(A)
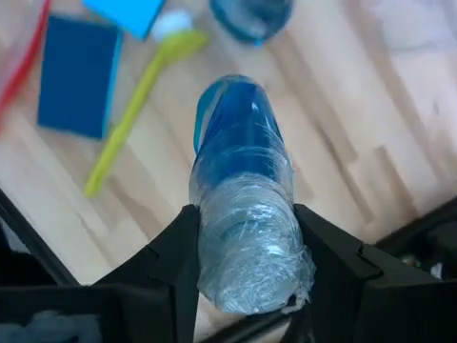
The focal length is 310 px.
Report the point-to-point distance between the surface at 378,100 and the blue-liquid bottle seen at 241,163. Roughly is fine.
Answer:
~257 millimeters.
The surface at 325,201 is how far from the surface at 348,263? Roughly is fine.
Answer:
~274 millimeters.
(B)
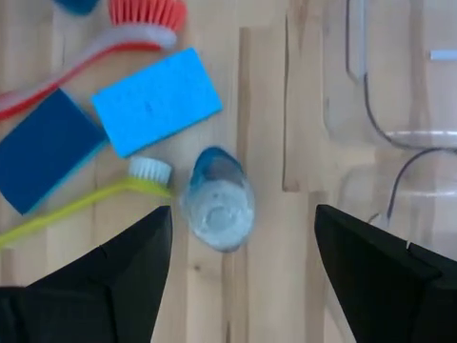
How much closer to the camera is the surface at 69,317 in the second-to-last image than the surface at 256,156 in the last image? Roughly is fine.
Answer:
259 millimeters.
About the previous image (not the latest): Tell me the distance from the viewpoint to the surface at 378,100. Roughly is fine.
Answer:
~312 millimeters.
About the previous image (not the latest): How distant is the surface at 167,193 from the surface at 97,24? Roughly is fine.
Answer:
~173 millimeters.
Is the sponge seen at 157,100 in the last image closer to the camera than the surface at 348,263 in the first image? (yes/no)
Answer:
No.
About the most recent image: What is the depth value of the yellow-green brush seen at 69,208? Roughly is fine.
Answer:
~280 millimeters.
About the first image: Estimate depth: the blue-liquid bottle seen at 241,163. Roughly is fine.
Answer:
~112 millimeters.
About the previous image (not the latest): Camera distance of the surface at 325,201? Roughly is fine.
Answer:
~334 millimeters.
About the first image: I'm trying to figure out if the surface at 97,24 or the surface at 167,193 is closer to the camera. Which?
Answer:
The surface at 97,24.
